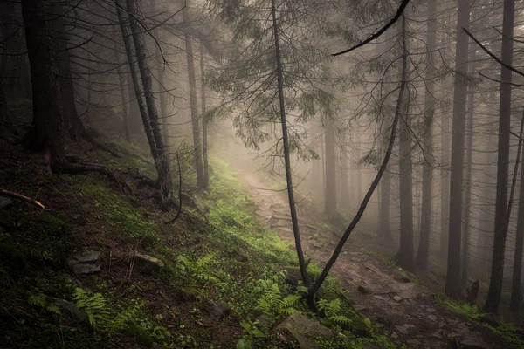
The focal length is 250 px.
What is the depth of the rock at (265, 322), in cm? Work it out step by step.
Edge pixels: (255, 321), (272, 321)
Physical span ≈ 30.8 cm
Apparent span = 272 − 255 = 17 px
Distance = focal length × physical span ÷ apparent span = 250 × 30.8 ÷ 17 = 452.9 cm
